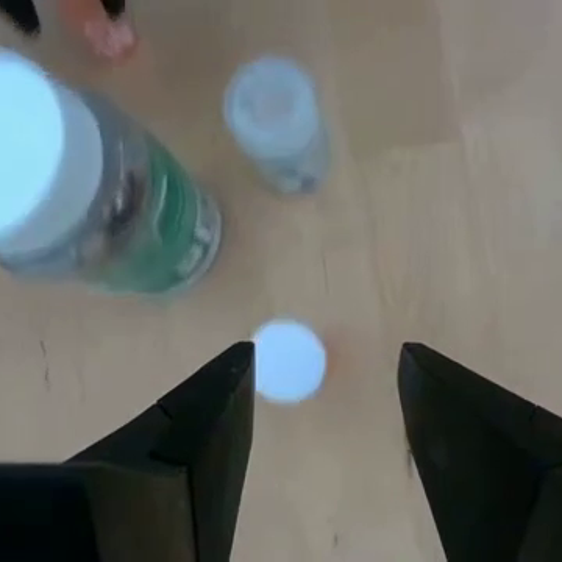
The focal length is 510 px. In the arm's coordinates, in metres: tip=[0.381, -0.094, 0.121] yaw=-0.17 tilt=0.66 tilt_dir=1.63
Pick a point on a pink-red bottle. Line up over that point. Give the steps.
Pink-red bottle: pixel (110, 33)
Spot straight below the gripper: (350, 405)
Gap right in the picture ~ -0.108 m
Gap up in the picture ~ 0.179 m
Picture right, in the arm's axes = (cos(yaw), sin(yaw)) = (cos(-0.17), sin(-0.17)) = (0.986, -0.169)
Picture up, in the arm's axes = (-sin(yaw), cos(yaw)) = (0.169, 0.986)
Move = gap right * picture right + gap up * picture up = -0.108 * (0.986, -0.169) + 0.179 * (0.169, 0.986) = (-0.076, 0.195) m
Target = tip + move = (0.381, -0.094) + (-0.076, 0.195) = (0.305, 0.101) m
Length of the move = sqrt((-0.076)**2 + 0.195**2) = 0.209 m
Lined up to begin with (within 0.02 m)? 0.209 >= 0.02, so no
